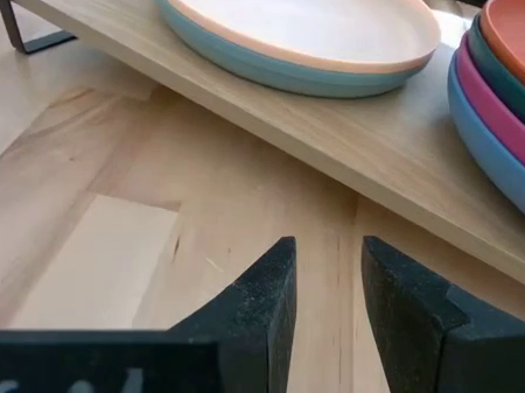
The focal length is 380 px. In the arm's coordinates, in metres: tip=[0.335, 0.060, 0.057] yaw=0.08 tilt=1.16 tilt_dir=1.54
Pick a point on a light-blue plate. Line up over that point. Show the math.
Light-blue plate: at (275, 68)
Where the gripper would land: (281, 351)
Gap right in the picture ≈ -0.022 m
Gap up in the picture ≈ 0.109 m
Picture right, in the arm's axes = (cos(yaw), sin(yaw)) = (cos(0.08), sin(0.08)) = (0.997, 0.080)
Picture up, in the arm's axes = (-sin(yaw), cos(yaw)) = (-0.080, 0.997)
Move = gap right · picture right + gap up · picture up = -0.022 · (0.997, 0.080) + 0.109 · (-0.080, 0.997) = (-0.031, 0.107) m
Goal = tip + move = (0.335, 0.060) + (-0.031, 0.107) = (0.304, 0.167) m
Length of the move = √((-0.031)² + 0.107²) = 0.111 m
Lined up already (within 0.02 m)? 0.111 ≥ 0.02, so no
